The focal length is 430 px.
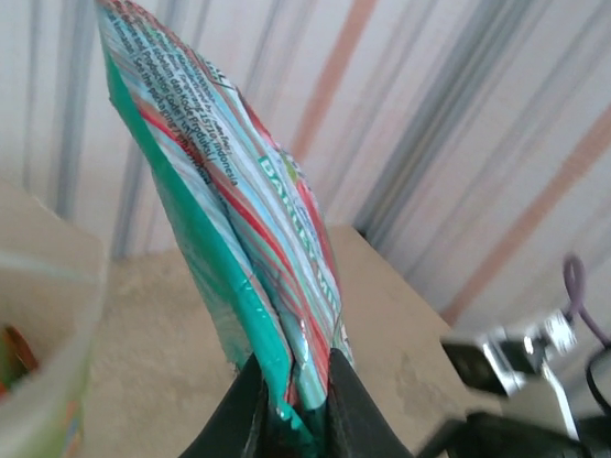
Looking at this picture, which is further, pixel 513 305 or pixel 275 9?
pixel 513 305

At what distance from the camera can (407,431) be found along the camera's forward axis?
1.923 feet

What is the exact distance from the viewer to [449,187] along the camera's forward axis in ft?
2.804

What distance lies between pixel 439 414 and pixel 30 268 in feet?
1.856

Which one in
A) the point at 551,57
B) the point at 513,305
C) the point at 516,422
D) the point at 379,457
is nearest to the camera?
the point at 379,457

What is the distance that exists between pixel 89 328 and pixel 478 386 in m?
0.247

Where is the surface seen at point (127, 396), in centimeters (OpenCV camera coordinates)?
(-19.8, 18.6, 46.9)

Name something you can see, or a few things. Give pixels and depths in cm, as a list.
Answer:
- green-and-white packet (241, 214): 8.4 cm

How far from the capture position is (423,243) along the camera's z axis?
2.982 feet

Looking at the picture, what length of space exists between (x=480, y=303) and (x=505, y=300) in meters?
0.049

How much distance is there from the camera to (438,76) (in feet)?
2.605

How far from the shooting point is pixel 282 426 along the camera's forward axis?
78mm

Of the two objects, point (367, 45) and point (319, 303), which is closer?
point (319, 303)

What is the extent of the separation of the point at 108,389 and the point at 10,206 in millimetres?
257

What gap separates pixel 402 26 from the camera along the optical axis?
2.145ft

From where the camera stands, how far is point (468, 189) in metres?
0.828

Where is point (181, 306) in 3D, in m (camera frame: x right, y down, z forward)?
(-0.174, 0.109, 0.597)

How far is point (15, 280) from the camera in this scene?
0.339 metres
